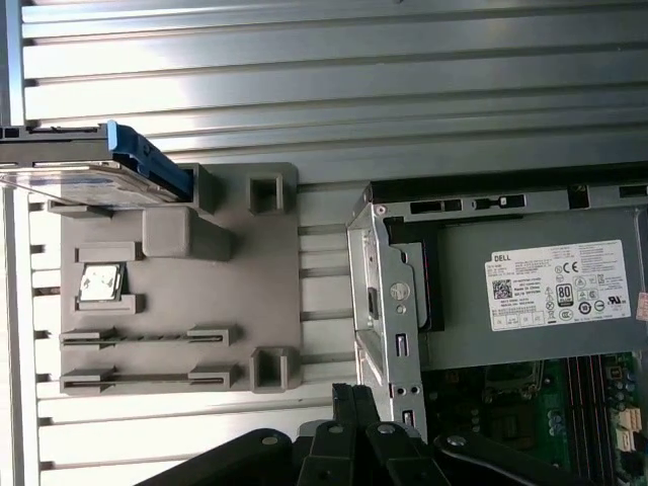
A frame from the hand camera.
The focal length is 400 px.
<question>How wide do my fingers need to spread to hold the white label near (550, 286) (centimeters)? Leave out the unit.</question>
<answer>4.3</answer>
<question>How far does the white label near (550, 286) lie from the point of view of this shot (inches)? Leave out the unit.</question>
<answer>8.5</answer>
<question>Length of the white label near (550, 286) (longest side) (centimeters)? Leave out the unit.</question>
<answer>7.7</answer>
